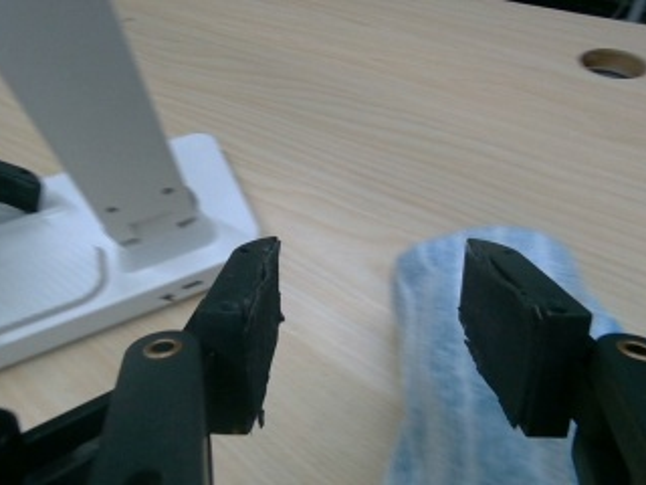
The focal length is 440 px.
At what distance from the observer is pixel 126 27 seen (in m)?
0.447

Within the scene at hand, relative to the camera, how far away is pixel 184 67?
378 mm

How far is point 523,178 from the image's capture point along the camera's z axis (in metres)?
0.255

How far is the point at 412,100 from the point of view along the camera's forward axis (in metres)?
0.320

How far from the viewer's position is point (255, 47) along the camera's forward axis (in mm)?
394

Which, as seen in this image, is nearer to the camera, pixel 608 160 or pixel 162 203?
pixel 162 203

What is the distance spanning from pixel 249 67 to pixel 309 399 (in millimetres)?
290

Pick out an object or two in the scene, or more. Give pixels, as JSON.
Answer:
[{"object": "cloth", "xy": [449, 403]}]

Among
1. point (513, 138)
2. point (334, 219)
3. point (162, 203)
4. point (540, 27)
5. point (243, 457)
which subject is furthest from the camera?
point (540, 27)

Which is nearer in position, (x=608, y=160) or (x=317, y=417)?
(x=317, y=417)

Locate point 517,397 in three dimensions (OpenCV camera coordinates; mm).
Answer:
(33, 26, 73)

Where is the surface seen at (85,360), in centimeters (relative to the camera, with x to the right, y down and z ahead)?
(-10.6, 5.3, 19.7)

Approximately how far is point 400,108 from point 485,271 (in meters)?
0.253

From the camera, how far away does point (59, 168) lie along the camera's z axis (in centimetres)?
29.4

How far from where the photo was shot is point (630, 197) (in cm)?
23.9

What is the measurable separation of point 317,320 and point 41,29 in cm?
14.6

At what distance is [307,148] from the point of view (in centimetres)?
28.9

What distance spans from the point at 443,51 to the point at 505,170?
159 millimetres
